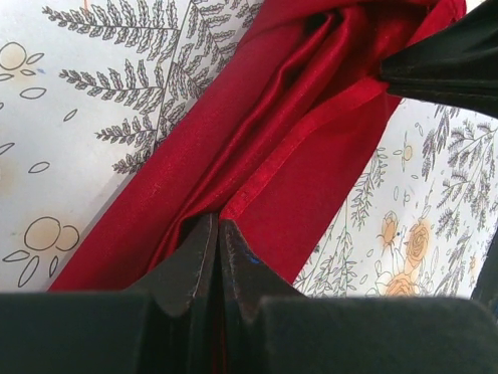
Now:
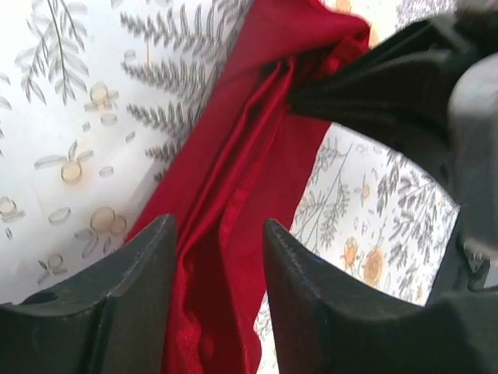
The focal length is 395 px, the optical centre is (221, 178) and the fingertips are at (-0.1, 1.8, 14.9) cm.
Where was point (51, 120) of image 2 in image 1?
out of view
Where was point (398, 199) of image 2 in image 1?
[448, 158]
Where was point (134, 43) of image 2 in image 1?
out of view
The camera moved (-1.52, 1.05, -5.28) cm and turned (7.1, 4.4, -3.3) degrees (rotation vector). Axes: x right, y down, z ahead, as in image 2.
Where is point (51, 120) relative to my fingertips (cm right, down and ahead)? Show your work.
In image 1: out of view, so can't triangulate
Estimated depth ≈ 14.9 cm
Right of the camera = (x - centre x) × depth / focal length = (51 - 221) × 14.9 / 395 = -6.4 cm
Down from the camera = (y - centre y) × depth / focal length = (120 - 178) × 14.9 / 395 = -2.2 cm
Offset = (right, down, depth) - fingertips = (-6.4, -2.2, 14.9) - (-0.1, 1.8, 14.9) = (-6.3, -4.0, 0.0) cm
Between the fingers? no
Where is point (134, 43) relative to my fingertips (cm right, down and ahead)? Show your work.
In image 1: out of view, so can't triangulate
Estimated depth ≈ 16.9 cm
Right of the camera = (x - centre x) × depth / focal length = (134 - 221) × 16.9 / 395 = -3.7 cm
Down from the camera = (y - centre y) × depth / focal length = (43 - 178) × 16.9 / 395 = -5.8 cm
Offset = (right, down, depth) - fingertips = (-3.7, -5.8, 16.9) - (-0.1, 1.8, 14.9) = (-3.6, -7.6, 2.0) cm
Between the fingers? no
